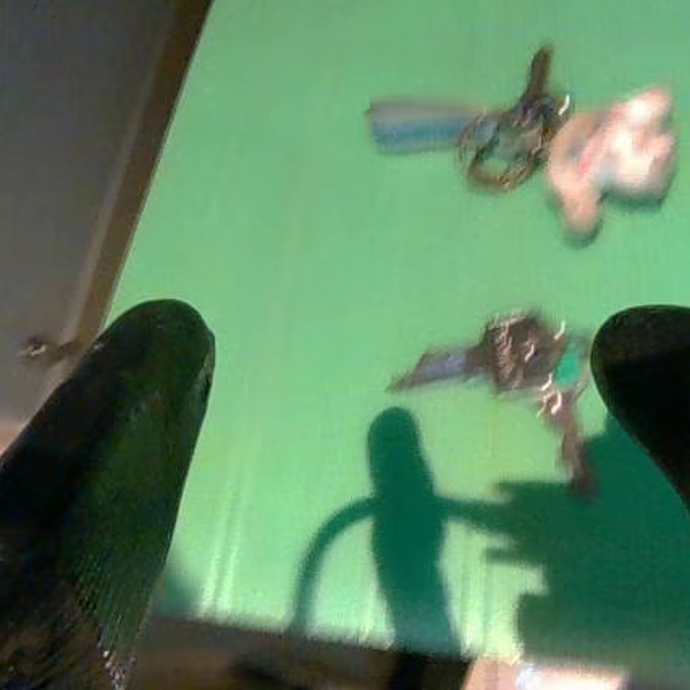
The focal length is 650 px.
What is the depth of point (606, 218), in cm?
20.3
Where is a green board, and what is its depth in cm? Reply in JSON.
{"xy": [343, 516], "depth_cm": 19.8}
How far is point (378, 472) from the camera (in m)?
0.199
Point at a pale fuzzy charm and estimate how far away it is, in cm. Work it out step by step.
Pixel: (616, 149)
Endpoints: (549, 186), (674, 142)
Size in pixels = sqrt((674 - 549)**2 + (186 - 142)**2) = 133 px
True size ~ 3.8 cm
Depth = focal length * true size / size in pixels = 650 * 3.8 / 133 = 18.6 cm
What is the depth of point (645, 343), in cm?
9.0
